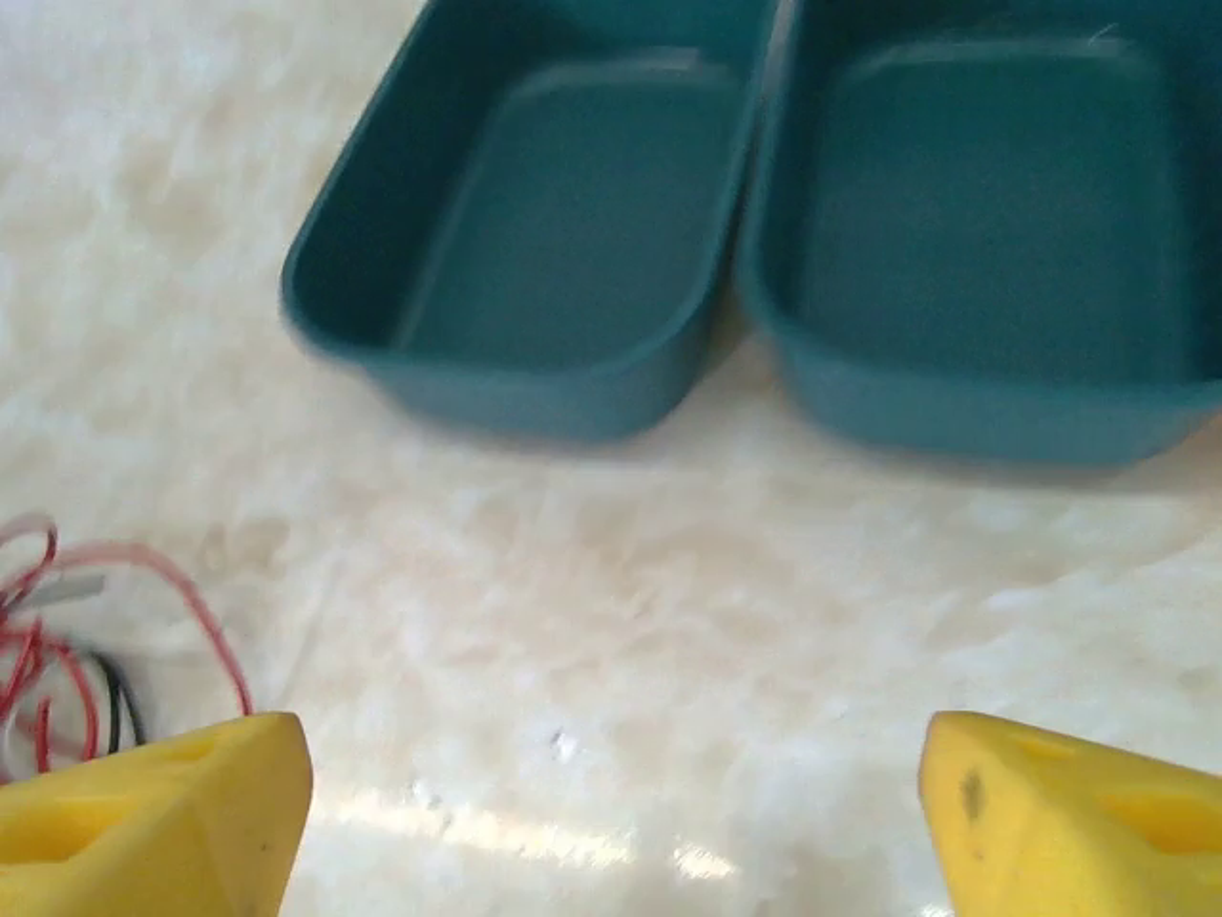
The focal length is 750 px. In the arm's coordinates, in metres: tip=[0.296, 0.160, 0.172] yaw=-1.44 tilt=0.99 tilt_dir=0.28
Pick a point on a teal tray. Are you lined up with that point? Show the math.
Teal tray: at (506, 253)
Where the gripper would land, going straight down: (722, 836)
Offset right in the picture ≈ -0.080 m
Offset up in the picture ≈ 0.244 m
Picture right, in the arm's axes = (cos(yaw), sin(yaw)) = (cos(-1.44), sin(-1.44)) = (0.130, -0.991)
Picture up, in the arm's axes = (-sin(yaw), cos(yaw)) = (0.991, 0.130)
Move = offset right · picture right + offset up · picture up = -0.080 · (0.130, -0.991) + 0.244 · (0.991, 0.130) = (0.231, 0.111) m
Goal = tip + move = (0.296, 0.160) + (0.231, 0.111) = (0.527, 0.271) m
Length of the move = √(0.231² + 0.111²) = 0.256 m
Lined up (within 0.02 m)? 0.256 ≥ 0.02, so no
